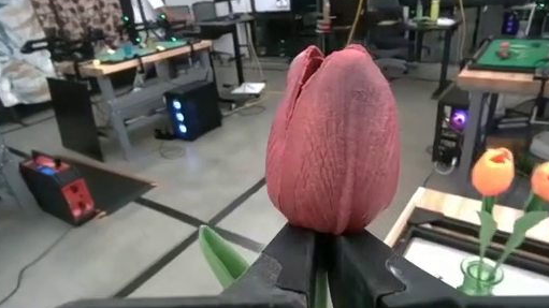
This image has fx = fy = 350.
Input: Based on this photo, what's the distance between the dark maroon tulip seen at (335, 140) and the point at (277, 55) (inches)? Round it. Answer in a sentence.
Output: The distance from the dark maroon tulip seen at (335, 140) to the point at (277, 55) is 227 inches.
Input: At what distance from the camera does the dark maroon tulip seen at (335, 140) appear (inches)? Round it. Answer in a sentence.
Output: In camera coordinates, the dark maroon tulip seen at (335, 140) has a depth of 3 inches.
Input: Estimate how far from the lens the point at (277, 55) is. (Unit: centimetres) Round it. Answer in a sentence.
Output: The z-distance from the camera to the point at (277, 55) is 563 centimetres.
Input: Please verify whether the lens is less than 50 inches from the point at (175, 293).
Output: no
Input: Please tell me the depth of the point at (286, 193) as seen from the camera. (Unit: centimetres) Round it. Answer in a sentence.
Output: The estimated depth of the point at (286, 193) from the camera is 9 centimetres.
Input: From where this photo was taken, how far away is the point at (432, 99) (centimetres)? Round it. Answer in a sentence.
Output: In this image, the depth of the point at (432, 99) is roughly 402 centimetres.
